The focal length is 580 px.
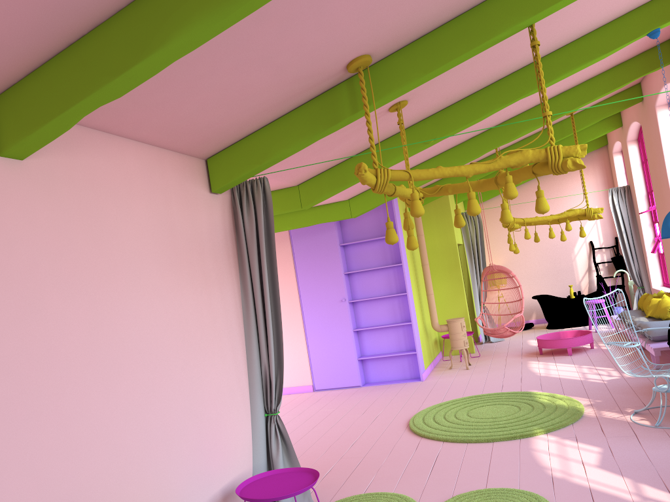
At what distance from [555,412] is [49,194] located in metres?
5.29

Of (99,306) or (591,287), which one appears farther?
(591,287)

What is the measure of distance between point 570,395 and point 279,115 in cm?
486

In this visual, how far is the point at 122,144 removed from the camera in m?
3.77

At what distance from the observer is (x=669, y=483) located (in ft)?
13.5

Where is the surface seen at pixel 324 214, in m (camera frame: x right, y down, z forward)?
(-0.16, -0.65, 8.72)

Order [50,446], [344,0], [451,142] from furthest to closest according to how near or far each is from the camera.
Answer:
[451,142] → [344,0] → [50,446]

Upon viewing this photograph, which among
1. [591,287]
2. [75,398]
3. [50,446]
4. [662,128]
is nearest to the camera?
[50,446]

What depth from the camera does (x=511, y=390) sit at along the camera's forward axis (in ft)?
24.9

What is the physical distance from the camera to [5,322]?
2.72 metres

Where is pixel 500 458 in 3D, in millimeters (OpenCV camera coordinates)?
(1471, 1783, 5146)

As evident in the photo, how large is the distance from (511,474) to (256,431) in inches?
83.0

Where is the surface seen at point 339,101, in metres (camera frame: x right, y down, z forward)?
(0.04, -1.18, 4.38)

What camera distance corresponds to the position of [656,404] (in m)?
6.02

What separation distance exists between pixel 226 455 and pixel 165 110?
2.52 m

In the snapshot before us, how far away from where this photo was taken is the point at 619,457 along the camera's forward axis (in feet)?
15.6

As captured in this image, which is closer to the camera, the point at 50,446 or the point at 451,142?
the point at 50,446

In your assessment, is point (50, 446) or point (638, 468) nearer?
point (50, 446)

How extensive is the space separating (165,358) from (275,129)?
1.94 metres

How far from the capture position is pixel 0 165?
2842mm

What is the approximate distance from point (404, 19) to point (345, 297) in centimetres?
606

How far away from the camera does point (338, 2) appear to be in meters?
3.29

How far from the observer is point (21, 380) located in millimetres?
2758
